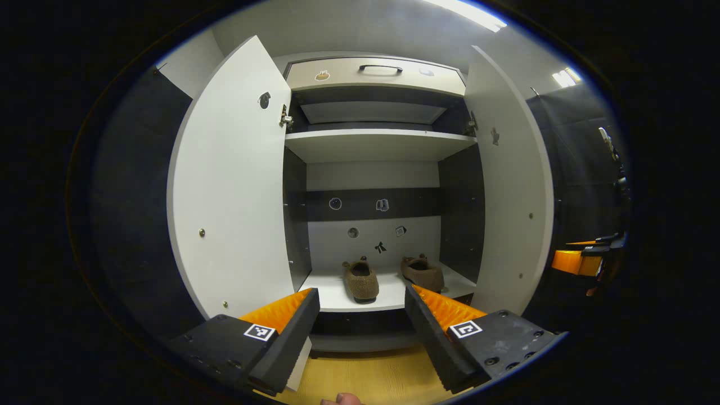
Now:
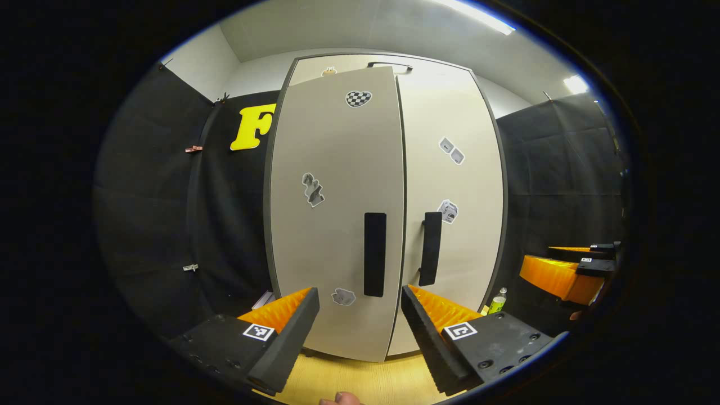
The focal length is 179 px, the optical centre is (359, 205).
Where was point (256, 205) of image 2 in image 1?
hidden
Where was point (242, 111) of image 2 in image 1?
hidden
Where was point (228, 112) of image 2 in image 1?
hidden
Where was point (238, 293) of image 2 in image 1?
hidden
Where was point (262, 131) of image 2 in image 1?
hidden
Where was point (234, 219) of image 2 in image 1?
hidden
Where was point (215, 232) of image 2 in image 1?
hidden
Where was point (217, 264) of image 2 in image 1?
hidden
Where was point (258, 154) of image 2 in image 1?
hidden
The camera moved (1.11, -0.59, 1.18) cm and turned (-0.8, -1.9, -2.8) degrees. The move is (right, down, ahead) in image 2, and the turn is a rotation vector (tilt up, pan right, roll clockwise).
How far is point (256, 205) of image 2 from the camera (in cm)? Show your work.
In image 1: hidden, so can't triangulate
Depth by eye ≈ 80.5 cm
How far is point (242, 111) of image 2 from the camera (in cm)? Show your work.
In image 1: hidden, so can't triangulate
Depth by eye ≈ 74.8 cm
